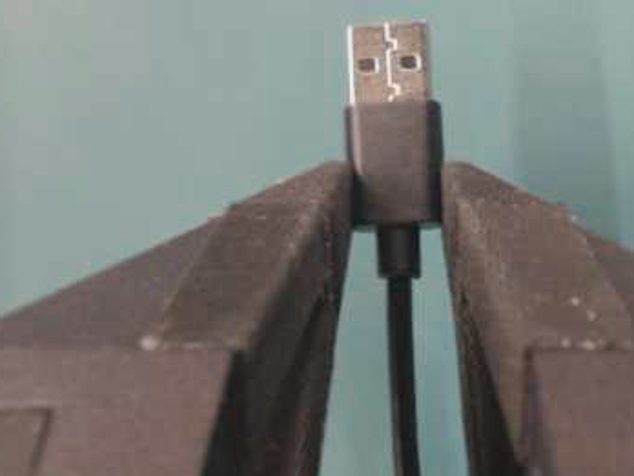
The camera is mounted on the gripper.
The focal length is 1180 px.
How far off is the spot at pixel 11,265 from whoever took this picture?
Approx. 0.216 meters.
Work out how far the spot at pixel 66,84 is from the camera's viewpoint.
Approx. 0.223 meters.
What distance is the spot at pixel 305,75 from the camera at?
Approx. 0.214 meters.
